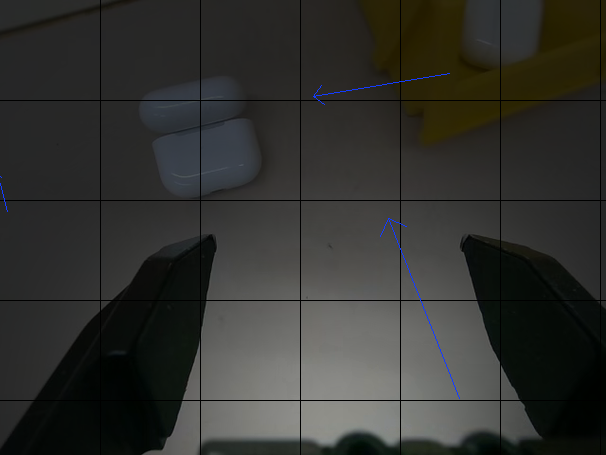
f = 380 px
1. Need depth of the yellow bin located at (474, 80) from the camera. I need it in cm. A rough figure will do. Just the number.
17
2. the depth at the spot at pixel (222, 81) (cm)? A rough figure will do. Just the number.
17
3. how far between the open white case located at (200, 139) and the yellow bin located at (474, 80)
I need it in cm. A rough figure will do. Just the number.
13
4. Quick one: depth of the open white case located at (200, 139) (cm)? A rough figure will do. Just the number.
17
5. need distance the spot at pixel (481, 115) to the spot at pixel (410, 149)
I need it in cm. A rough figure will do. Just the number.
4
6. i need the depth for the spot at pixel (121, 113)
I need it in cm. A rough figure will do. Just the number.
17
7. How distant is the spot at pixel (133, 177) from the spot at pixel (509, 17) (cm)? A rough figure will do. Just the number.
20
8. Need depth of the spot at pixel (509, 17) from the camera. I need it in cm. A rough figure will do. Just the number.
19
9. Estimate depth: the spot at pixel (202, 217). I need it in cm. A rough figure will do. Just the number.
17
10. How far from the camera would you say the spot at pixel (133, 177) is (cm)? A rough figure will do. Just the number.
17
